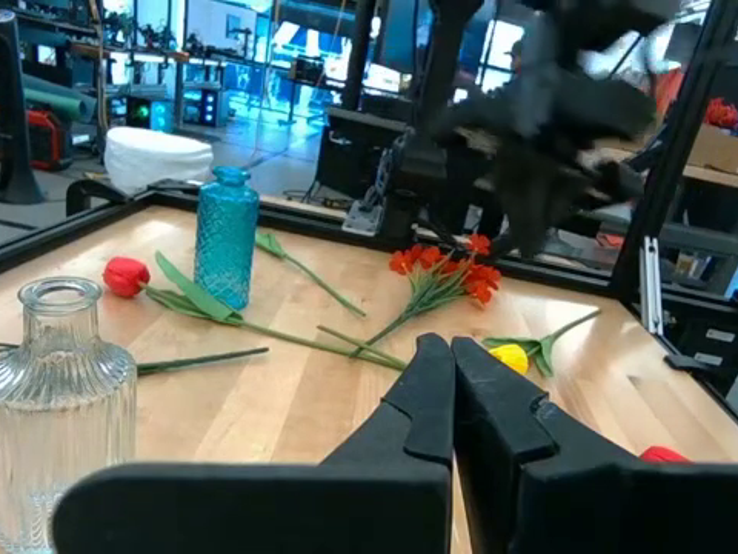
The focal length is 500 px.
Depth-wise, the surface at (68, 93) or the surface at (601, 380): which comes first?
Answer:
surface at (601, 380)
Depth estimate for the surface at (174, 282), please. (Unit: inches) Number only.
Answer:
19.4
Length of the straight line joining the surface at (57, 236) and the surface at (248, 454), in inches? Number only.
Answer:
16.4
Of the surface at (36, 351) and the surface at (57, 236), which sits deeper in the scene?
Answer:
surface at (57, 236)
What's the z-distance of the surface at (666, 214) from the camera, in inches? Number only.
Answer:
29.6
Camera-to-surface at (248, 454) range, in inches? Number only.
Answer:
12.8
